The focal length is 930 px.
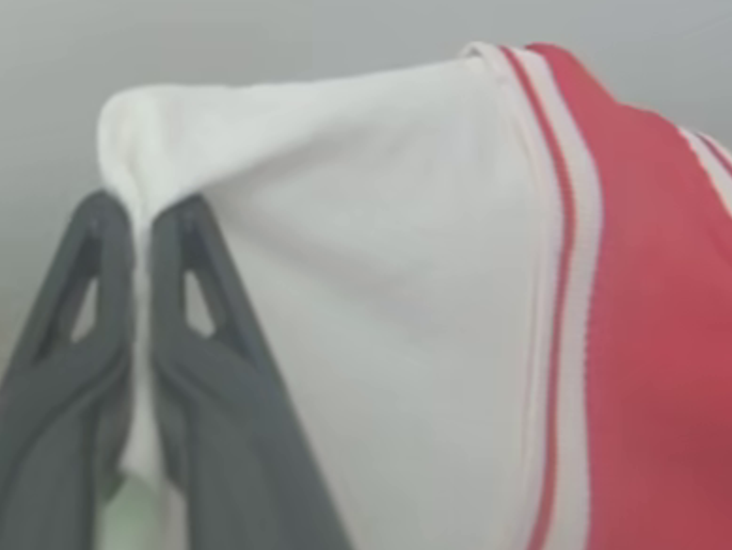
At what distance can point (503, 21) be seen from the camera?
554 mm

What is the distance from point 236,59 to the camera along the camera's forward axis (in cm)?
51.2

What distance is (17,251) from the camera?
56.0cm

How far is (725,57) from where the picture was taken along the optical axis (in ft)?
2.087
